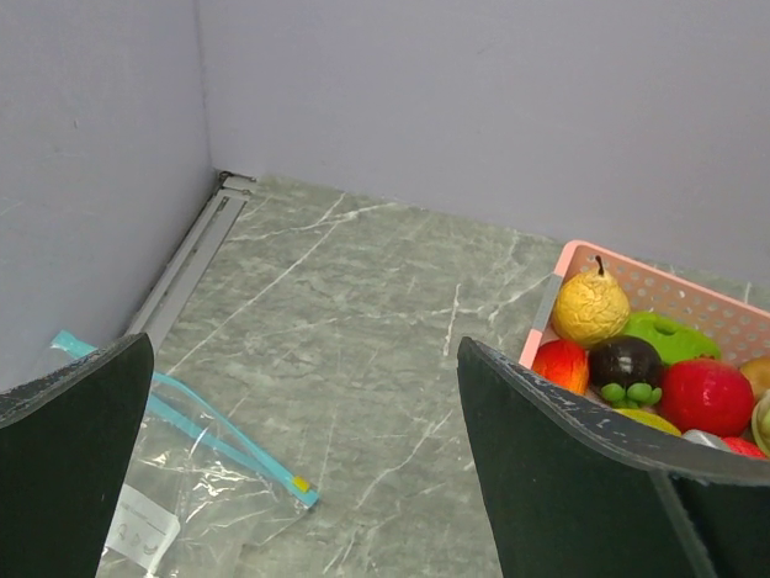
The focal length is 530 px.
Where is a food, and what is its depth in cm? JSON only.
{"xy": [593, 307], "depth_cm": 51.1}
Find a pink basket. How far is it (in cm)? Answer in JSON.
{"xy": [752, 334], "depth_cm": 51.3}
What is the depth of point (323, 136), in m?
0.664
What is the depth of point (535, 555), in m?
0.094
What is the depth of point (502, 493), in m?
0.111
